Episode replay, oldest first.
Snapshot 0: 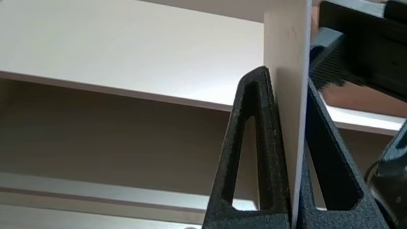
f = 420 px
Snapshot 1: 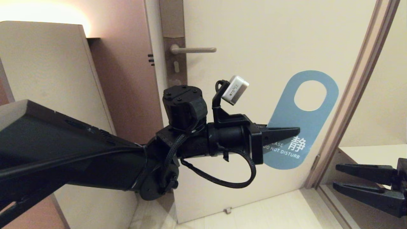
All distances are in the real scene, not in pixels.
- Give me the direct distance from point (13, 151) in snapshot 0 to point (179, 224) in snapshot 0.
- 0.475 m
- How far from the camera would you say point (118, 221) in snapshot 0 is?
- 1.123 m
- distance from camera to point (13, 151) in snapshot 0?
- 1.151 m
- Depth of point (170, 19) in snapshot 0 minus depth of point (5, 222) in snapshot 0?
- 0.184 m
